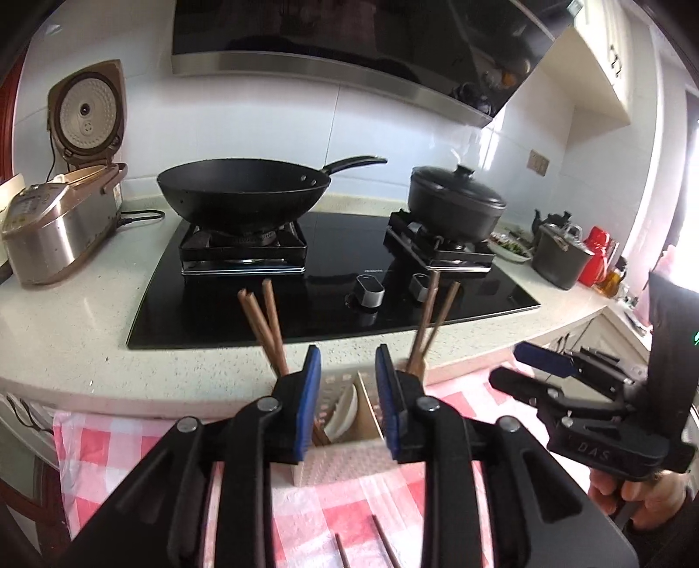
Question: what's the gap in depth from the surface at x=426, y=256 to the surface at x=372, y=206
Answer: 26.2 cm, approximately.

Question: what's the gap in depth from the surface at x=294, y=332 to the surface at x=413, y=246
Answer: 24.9 cm, approximately.

Question: what's the gap in depth from the surface at x=168, y=335 to the surface at x=248, y=210
Answer: 4.9 cm, approximately.

Question: Camera-to-surface at x=424, y=134 range?
Answer: It's about 74.3 cm away.

